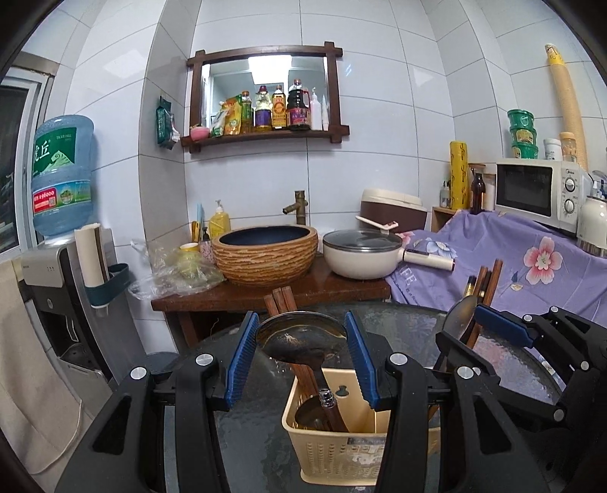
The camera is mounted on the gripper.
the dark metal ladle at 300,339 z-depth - 116 millimeters
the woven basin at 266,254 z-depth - 673 millimeters
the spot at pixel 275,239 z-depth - 974 millimeters
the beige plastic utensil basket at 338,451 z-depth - 135 millimeters
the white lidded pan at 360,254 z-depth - 690 millimeters
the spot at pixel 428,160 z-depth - 1063 millimeters
